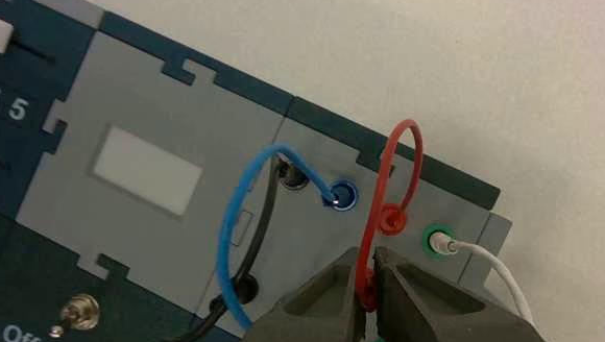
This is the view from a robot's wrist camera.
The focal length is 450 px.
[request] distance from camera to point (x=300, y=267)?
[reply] Somewhere near 194 mm.
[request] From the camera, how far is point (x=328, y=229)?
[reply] Around 192 mm.
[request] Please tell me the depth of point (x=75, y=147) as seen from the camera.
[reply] Roughly 216 mm.
